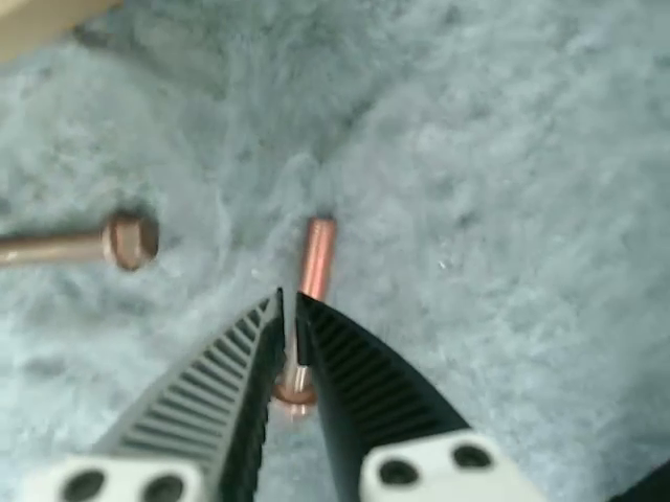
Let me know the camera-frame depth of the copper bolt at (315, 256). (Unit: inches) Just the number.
5.9

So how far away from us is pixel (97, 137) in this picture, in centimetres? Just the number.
13.7

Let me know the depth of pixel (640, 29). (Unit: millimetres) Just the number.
121

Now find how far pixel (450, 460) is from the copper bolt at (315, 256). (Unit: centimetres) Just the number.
8.5

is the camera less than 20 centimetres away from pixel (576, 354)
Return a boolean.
true

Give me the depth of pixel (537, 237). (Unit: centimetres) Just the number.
14.6

